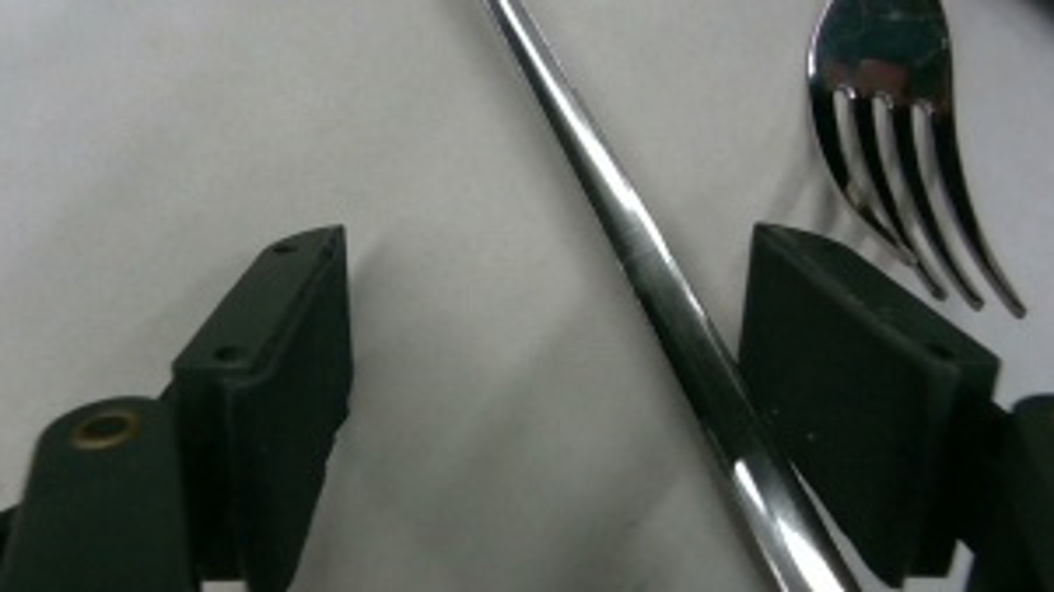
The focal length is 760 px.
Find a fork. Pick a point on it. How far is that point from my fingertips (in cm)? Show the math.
Where the fingertips would meet: pixel (554, 278), depth ≈ 11.4 cm
Fork: pixel (880, 68), depth ≈ 12.3 cm
Forward = object depth − fingertip depth = 12.3 − 11.4 = 0.9 cm
Right of the fingertips ≈ 5.4 cm
Down from the fingertips ≈ -3.3 cm
Distance = √(forward² + right² + down²) = √(0.9² + 5.4² + (-3.3)²) = 6.4 cm
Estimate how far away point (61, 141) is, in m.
0.114
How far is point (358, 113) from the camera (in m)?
0.118
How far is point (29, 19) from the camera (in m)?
0.119
